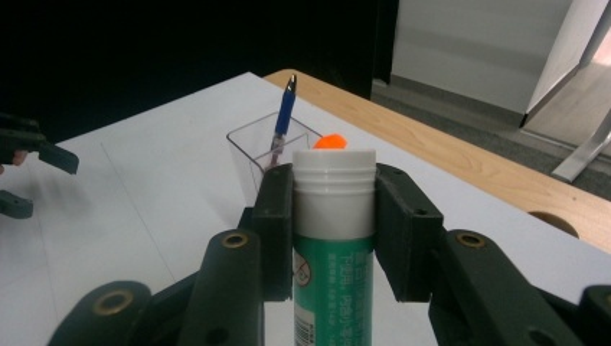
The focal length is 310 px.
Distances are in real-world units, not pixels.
For the log: distance between the spot at <326, 163> and the spot at <241, 65>? Tell me briefly.
Answer:
Just about 46.3 inches.
If I'm looking through this camera, how far away is the spot at <270, 162>? Tell me briefly.
Answer:
Depth: 10.6 inches.
the depth at the spot at <528, 251>? Tell me briefly.
Answer:
Approximately 10.8 inches.
From the spot at <94, 185>, how far is the spot at <528, 251>? Tell me briefly.
Answer:
About 19.1 inches apart.
